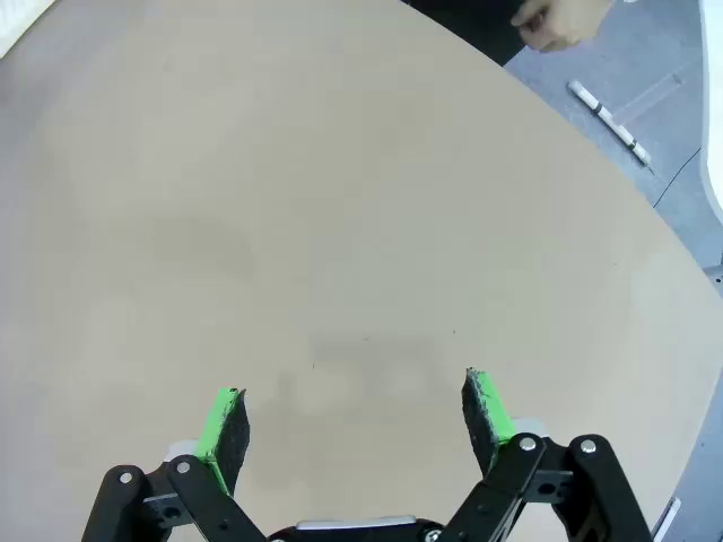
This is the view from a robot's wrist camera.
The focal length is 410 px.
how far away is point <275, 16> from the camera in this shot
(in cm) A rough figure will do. 28
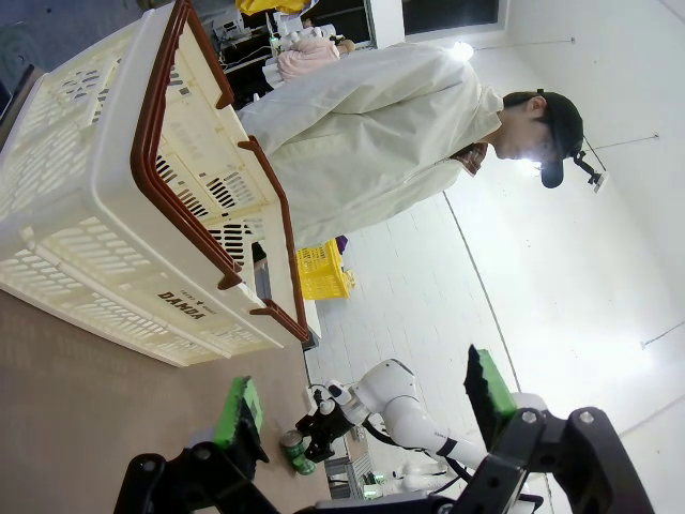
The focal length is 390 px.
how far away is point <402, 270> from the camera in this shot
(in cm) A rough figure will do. 496
